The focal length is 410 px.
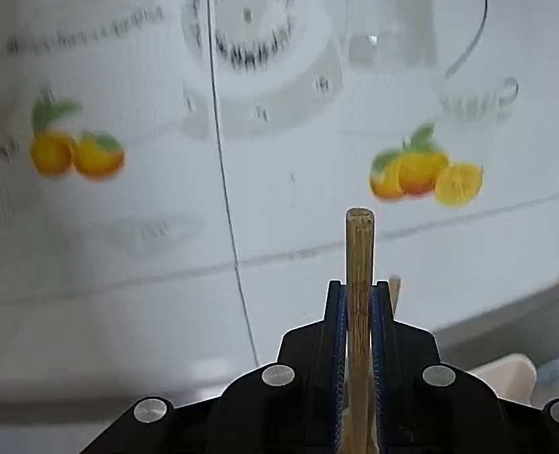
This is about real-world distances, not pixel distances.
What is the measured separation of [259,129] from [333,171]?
0.192 ft

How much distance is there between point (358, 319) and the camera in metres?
0.12

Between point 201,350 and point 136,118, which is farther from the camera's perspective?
point 201,350

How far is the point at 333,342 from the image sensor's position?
3.66 inches

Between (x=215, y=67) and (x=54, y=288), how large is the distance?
0.630 ft

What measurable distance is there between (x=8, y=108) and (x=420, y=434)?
0.886 ft

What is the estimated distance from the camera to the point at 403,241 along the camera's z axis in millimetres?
312

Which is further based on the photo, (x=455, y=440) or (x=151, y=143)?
(x=151, y=143)

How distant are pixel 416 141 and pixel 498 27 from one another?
0.11 meters

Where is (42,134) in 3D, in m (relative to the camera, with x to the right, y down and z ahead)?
(-0.152, -0.052, 0.226)

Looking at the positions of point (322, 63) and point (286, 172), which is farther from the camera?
point (286, 172)

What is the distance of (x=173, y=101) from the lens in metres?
0.24

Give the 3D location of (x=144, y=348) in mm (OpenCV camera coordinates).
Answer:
(-108, 95, 304)

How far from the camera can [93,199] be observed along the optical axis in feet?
0.82

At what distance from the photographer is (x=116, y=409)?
0.31 meters

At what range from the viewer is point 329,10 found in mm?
229

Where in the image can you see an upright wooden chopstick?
(358, 245)

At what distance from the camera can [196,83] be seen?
0.23 metres
